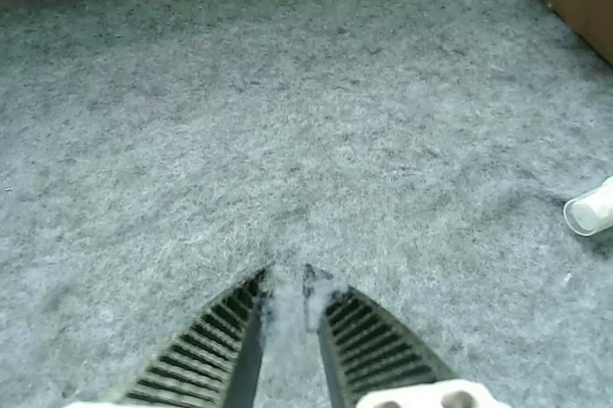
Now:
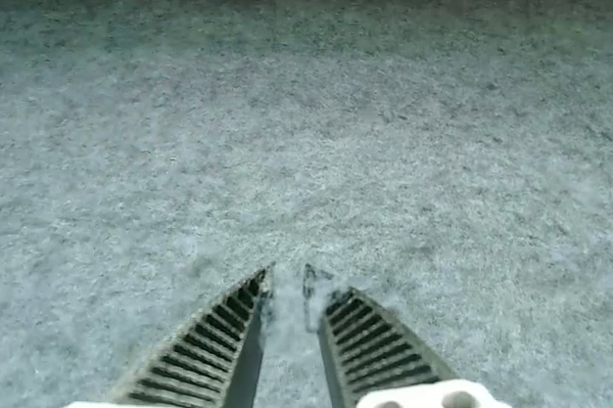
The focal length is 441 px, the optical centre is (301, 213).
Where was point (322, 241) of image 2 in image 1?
[189, 232]
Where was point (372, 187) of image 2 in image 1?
[235, 161]
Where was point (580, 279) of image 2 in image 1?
[456, 195]
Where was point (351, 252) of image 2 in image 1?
[222, 235]
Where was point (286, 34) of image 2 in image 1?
[119, 25]
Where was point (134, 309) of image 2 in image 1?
out of view
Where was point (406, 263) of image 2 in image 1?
[281, 230]
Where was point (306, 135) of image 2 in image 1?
[157, 126]
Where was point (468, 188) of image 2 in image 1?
[334, 136]
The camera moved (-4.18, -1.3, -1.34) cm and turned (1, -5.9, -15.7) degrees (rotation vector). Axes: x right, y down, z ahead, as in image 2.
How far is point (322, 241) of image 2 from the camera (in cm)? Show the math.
In image 1: (189, 232)
Lens distortion: small
Corrected for the turn = (189, 232) rotated by (-1, 5.9, 15.7) degrees = (234, 215)
Parallax in x = 234 − 322 = -88 px
Pixels from centre = 234 − 301 = -67 px
Depth = (focal length × move right − pixels from centre × move ahead) ÷ parallax = (441 × (-4.18) − (-67) × (-1.34)) ÷ (-88) = (-1843.38 − 89.78) ÷ (-88) = -1933.16 ÷ (-88) = 22.0 cm
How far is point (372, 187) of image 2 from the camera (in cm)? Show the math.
In image 1: (235, 161)
Lens distortion: small
Corrected for the turn = (235, 161) rotated by (-1, 5.9, 15.7) degrees = (296, 160)
Parallax in x = 296 − 372 = -76 px
Pixels from centre = 296 − 301 = -5 px
Depth = (focal length × move right − pixels from centre × move ahead) ÷ parallax = (441 × (-4.18) − (-5) × (-1.34)) ÷ (-76) = (-1843.38 − 6.7) ÷ (-76) = -1850.08 ÷ (-76) = 24.3 cm
